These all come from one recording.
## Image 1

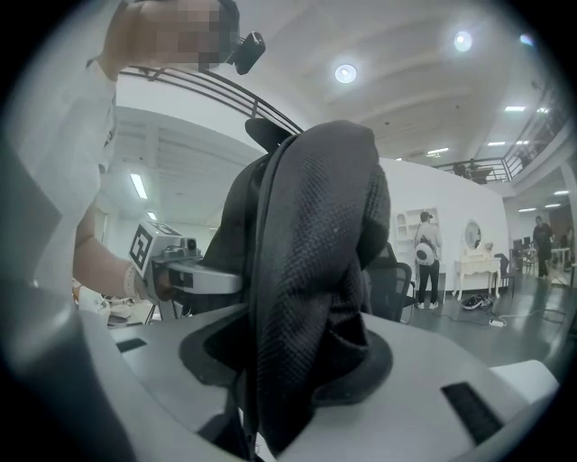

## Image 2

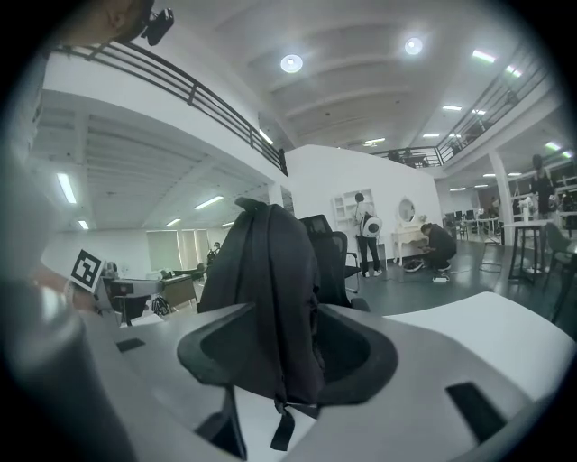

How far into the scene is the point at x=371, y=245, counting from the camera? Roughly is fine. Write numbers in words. two hundred forty-two centimetres
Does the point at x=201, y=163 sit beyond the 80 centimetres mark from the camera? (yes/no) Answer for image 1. yes
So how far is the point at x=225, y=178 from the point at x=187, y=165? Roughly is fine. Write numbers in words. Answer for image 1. seventy-one centimetres
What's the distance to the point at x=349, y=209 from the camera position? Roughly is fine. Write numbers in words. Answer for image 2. three hundred one centimetres
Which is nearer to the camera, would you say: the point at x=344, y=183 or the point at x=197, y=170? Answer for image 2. the point at x=197, y=170
